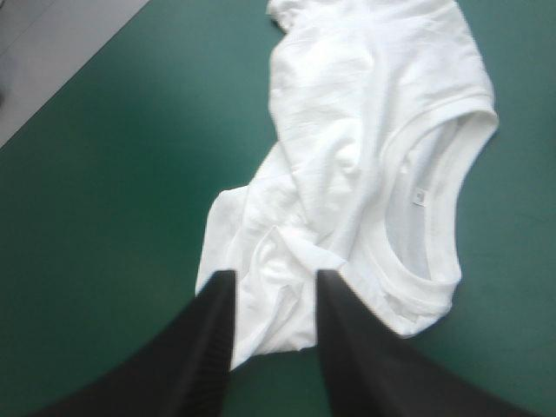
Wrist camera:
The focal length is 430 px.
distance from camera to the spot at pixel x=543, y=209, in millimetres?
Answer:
356 mm
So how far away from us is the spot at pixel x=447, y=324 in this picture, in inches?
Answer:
14.0 in
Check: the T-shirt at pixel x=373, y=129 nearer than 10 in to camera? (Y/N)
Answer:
N
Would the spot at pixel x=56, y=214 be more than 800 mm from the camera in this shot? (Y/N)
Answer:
N
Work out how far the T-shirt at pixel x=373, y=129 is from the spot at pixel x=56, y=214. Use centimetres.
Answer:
42.2 cm
